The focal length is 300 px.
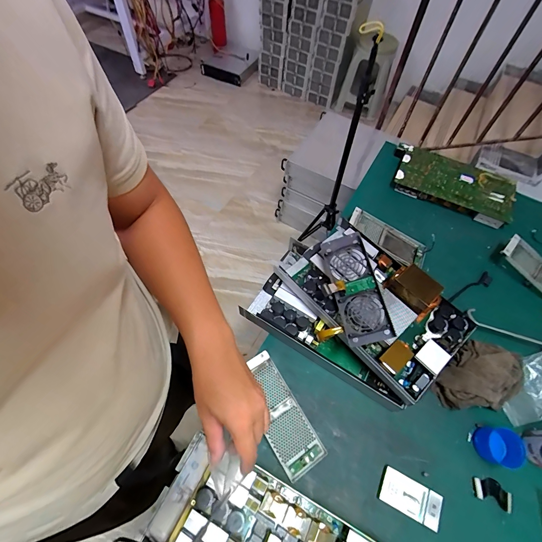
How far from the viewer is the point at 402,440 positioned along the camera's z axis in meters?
0.588

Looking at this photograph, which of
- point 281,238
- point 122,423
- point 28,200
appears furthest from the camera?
point 281,238

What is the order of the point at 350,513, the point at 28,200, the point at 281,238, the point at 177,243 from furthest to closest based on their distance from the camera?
the point at 281,238
the point at 350,513
the point at 177,243
the point at 28,200

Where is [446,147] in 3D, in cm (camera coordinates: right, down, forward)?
(93.0, -65.5, 157.3)

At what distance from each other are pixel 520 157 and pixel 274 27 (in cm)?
177.9

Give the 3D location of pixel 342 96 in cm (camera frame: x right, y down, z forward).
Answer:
(54.4, -133.8, 226.9)

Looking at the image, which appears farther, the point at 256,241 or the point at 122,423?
the point at 256,241

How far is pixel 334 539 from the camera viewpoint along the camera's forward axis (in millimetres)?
475

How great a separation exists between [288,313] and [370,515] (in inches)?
15.38

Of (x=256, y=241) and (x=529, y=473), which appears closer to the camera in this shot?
(x=529, y=473)

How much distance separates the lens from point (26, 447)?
217mm

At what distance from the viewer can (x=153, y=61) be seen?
2.310m

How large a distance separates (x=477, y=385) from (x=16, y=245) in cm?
72.7

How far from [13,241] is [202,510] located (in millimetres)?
525

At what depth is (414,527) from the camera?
0.511 m

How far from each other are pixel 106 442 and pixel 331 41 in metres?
2.525

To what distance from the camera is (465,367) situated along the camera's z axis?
2.000 ft

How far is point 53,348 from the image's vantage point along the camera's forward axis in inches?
8.78

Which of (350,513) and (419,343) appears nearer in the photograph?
(350,513)

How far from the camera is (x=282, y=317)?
26.35 inches

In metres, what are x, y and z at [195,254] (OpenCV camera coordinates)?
(-0.099, -0.022, 0.393)

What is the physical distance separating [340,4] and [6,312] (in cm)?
242.1

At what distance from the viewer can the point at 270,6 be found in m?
1.985
